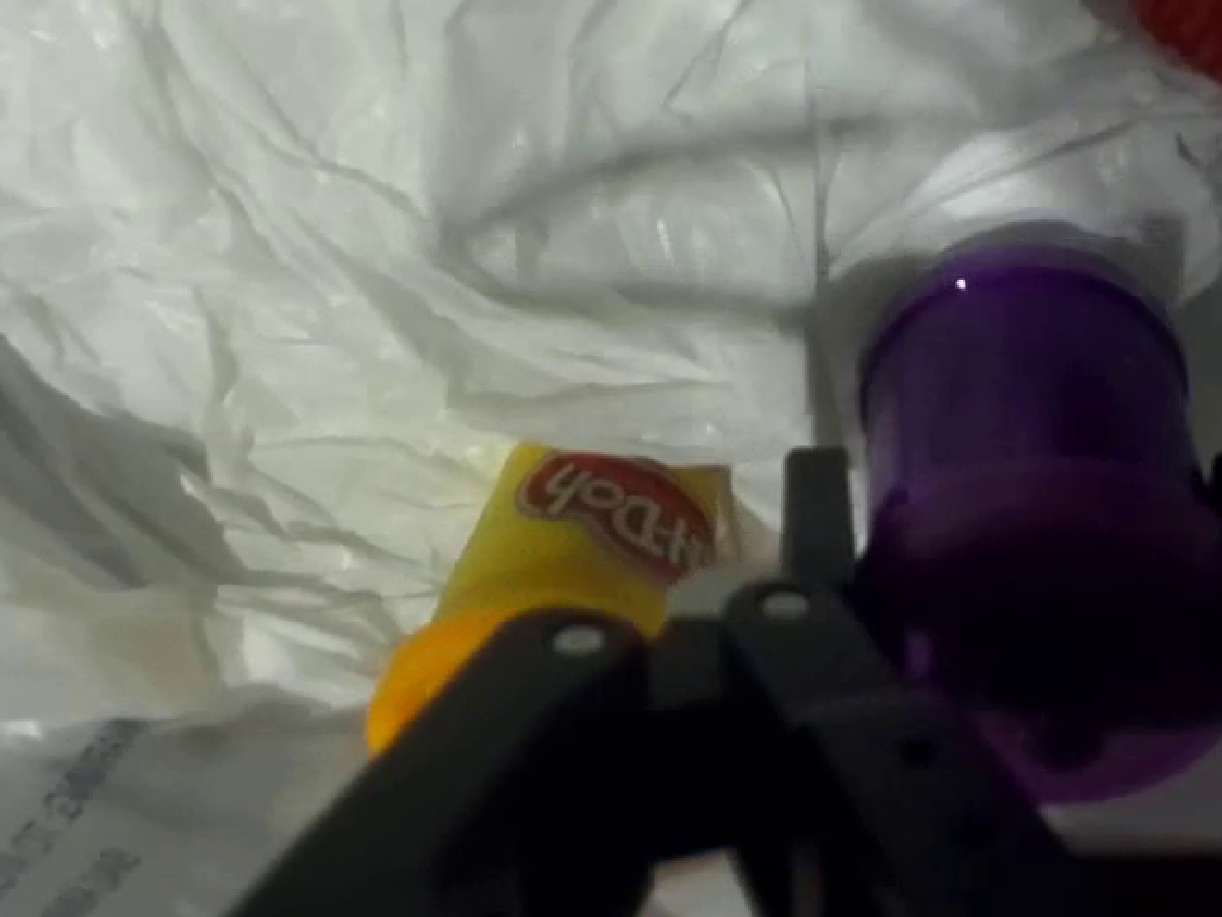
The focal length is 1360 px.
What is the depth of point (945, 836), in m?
0.088
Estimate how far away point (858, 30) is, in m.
0.178
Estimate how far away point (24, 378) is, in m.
0.228
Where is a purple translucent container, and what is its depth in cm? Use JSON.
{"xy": [1048, 565], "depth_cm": 14.3}
